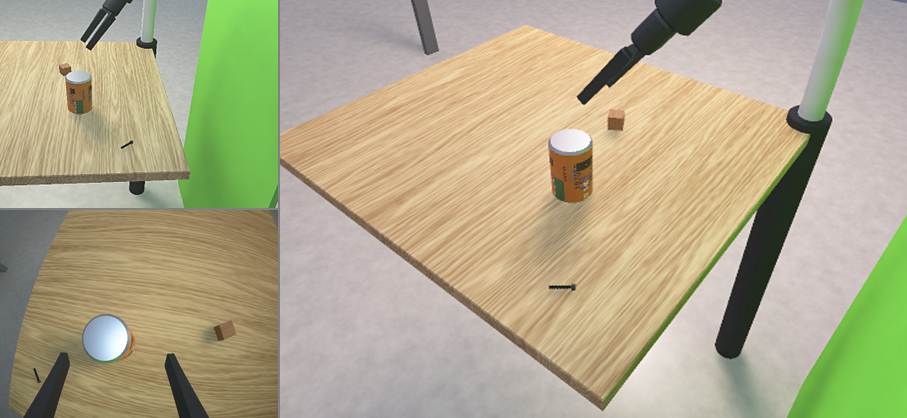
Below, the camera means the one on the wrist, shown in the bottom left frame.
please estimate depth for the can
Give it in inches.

8.9 inches

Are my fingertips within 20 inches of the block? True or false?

true

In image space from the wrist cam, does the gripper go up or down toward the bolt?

down

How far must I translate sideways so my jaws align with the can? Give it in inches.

left: 0.5 inches

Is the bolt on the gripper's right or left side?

left

